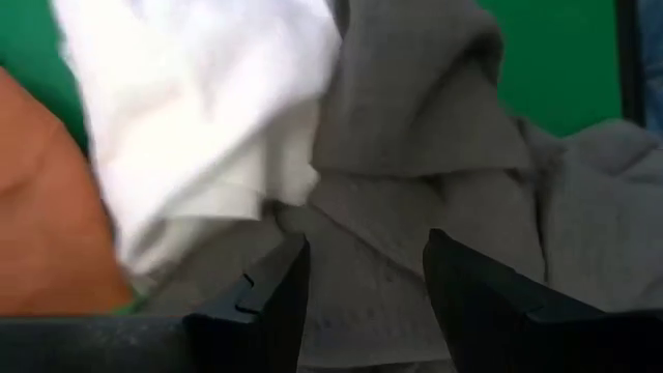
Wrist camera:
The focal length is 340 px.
> Is the cloth located at (201, 72) to the gripper's left or to its right?
left
> Is the cloth located at (201, 72) beyond where the jaws end up after a 0.6 inches advance along their pointing direction? Yes or no?
Yes.
> As viewed from the wrist camera, by how much is the cloth located at (201, 72) above or below the gripper's line in inches? Leave out the unit. Positive means up.
2.1
